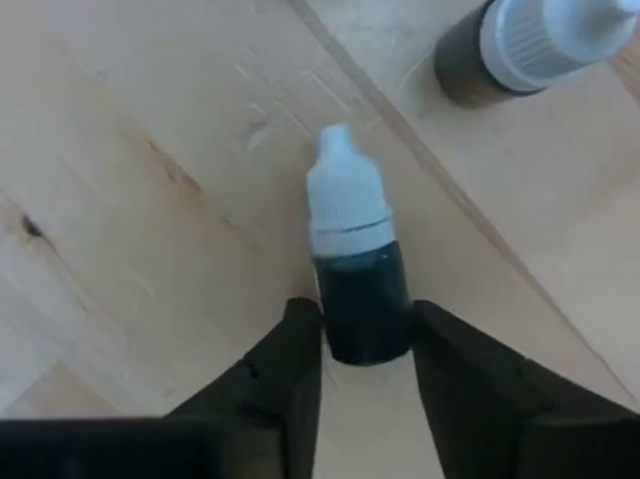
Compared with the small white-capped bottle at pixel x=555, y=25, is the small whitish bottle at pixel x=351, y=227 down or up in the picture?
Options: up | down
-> down
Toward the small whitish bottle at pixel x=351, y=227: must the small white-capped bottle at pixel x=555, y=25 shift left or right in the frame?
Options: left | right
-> left
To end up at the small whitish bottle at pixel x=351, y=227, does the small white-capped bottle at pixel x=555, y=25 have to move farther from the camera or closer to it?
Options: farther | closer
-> farther
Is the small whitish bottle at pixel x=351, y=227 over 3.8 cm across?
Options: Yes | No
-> No
